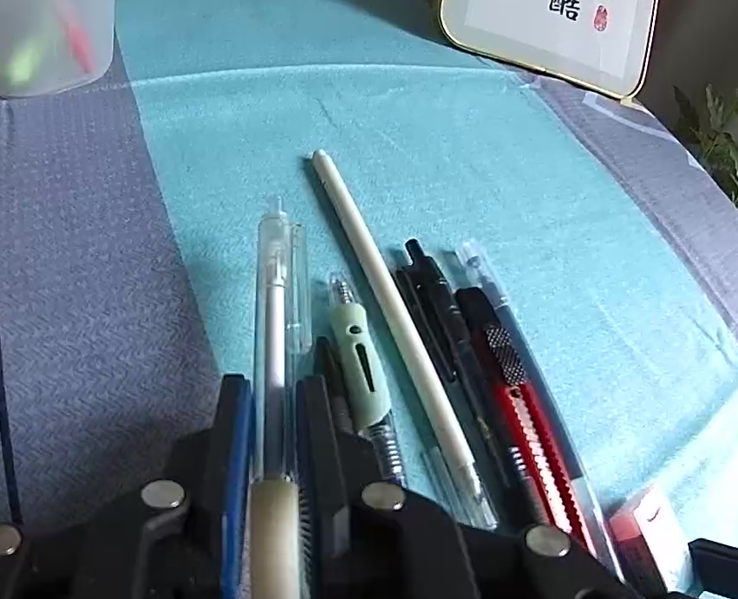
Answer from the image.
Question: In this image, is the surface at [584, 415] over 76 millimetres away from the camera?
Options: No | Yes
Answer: Yes

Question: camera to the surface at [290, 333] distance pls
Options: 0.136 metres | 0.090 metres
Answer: 0.136 metres

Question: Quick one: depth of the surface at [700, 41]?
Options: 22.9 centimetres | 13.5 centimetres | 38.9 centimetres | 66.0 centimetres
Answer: 66.0 centimetres

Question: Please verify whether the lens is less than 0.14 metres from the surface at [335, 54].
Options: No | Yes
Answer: No

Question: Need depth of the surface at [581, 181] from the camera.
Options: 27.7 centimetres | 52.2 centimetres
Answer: 27.7 centimetres

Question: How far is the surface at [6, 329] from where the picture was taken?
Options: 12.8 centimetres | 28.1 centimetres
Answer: 12.8 centimetres

